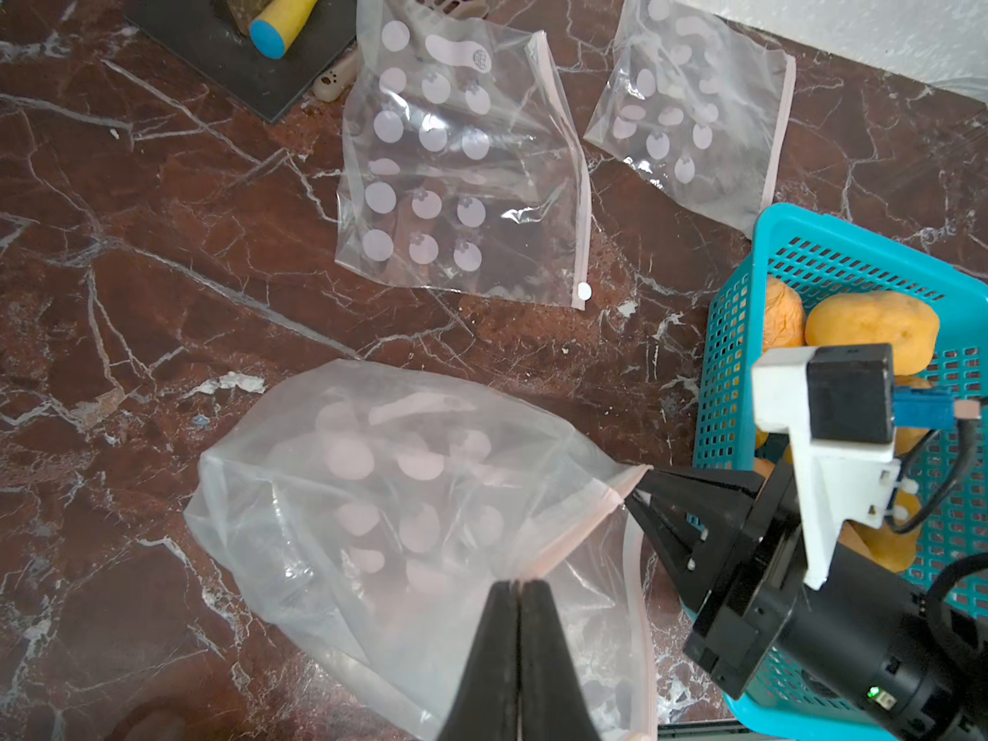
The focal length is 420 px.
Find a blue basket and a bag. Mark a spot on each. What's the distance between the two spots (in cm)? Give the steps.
Blue basket: pixel (812, 251), depth ≈ 35.9 cm
Bag: pixel (462, 189), depth ≈ 37.5 cm
Offset across the image ≈ 31.0 cm
Depth offset = 37.5 - 35.9 = 1.6 cm
Distance = sqrt(offset across the image^2 + depth offset^2) = sqrt(31.0^2 + 1.6^2) = 31.0 cm
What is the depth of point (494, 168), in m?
0.386
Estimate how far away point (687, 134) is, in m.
0.426
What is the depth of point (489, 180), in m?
0.382
